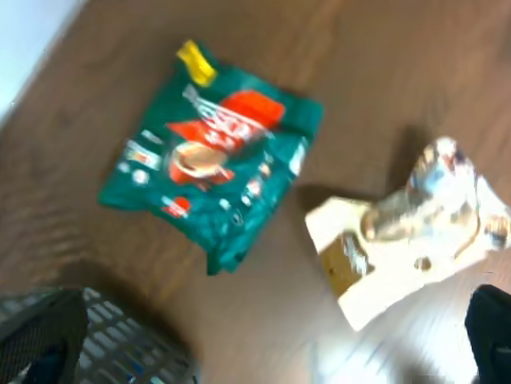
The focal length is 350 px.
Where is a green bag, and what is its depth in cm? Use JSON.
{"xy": [212, 159], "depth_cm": 37.9}
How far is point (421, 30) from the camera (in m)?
0.45
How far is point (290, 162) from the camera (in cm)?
39.2
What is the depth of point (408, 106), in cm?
44.4
